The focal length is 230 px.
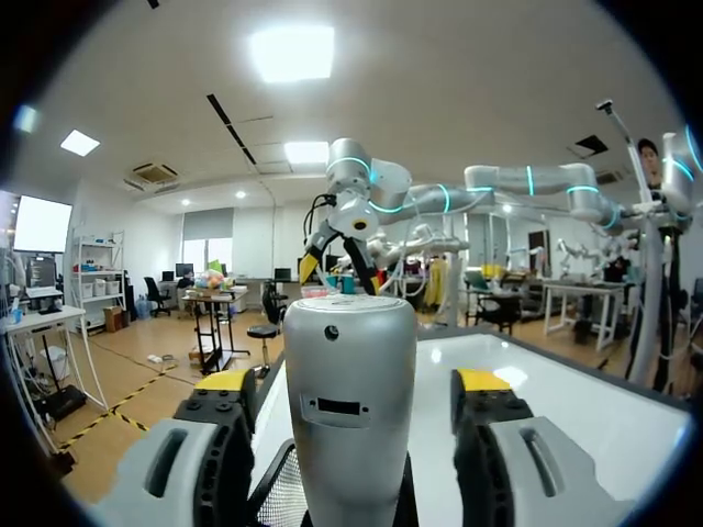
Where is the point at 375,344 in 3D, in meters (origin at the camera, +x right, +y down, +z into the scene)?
(0.005, 0.021, 0.066)

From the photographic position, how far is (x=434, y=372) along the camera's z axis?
42.3cm

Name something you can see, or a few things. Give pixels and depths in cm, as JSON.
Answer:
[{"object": "probe", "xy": [352, 417], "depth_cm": 6.4}]

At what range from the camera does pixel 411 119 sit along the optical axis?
7.134ft

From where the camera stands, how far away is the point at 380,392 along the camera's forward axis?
0.07 metres

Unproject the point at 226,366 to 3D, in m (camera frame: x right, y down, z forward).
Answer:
(-1.325, 0.966, 1.964)

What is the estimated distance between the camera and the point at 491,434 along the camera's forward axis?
1.82 inches

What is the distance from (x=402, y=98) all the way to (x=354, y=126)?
0.75 m

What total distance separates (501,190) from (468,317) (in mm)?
2141

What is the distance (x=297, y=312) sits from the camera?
0.07 m

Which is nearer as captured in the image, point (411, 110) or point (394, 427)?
point (394, 427)

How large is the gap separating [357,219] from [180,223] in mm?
6050

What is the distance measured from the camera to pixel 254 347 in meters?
2.66

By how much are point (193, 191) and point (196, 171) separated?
0.71 metres

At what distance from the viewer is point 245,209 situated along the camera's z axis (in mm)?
4522

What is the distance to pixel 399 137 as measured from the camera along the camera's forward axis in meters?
2.61

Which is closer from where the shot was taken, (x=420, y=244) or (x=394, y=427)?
(x=394, y=427)

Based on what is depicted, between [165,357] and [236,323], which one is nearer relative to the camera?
[165,357]
